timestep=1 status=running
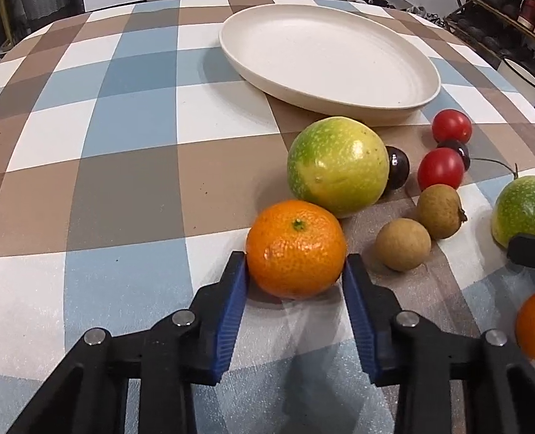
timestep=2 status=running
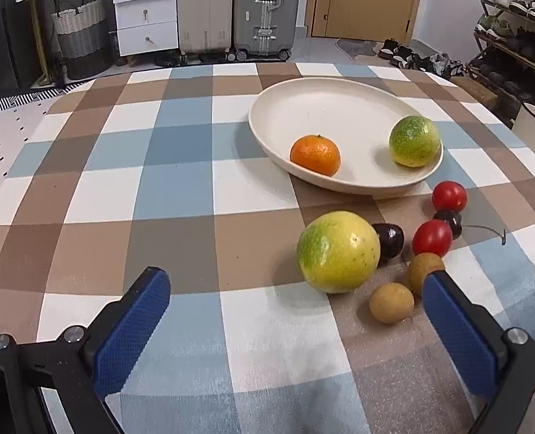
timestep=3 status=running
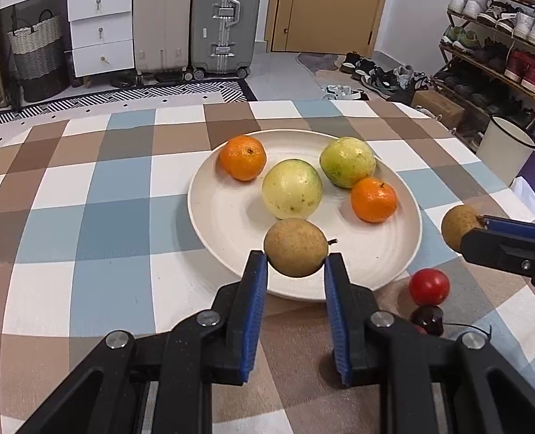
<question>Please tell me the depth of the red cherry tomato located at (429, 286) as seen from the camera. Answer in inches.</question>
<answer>9.7 in.</answer>
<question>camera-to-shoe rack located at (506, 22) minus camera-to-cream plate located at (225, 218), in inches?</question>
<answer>28.7 in.</answer>
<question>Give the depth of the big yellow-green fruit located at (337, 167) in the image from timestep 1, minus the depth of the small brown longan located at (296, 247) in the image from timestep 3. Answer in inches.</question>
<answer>0.9 in.</answer>
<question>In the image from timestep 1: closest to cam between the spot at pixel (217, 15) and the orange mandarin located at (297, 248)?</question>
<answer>The orange mandarin located at (297, 248).</answer>
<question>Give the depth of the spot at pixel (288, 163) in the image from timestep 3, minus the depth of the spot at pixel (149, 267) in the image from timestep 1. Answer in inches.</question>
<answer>5.2 in.</answer>
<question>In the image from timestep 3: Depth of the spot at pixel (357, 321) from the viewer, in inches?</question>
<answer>3.1 in.</answer>
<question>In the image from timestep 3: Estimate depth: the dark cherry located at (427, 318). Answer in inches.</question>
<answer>9.1 in.</answer>
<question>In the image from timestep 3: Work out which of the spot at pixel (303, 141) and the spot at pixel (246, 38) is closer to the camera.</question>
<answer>The spot at pixel (303, 141).</answer>
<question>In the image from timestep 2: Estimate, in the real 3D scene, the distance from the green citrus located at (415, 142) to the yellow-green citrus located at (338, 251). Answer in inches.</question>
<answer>7.4 in.</answer>
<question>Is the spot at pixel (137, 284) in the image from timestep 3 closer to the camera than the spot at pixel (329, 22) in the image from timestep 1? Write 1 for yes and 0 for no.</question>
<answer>1</answer>
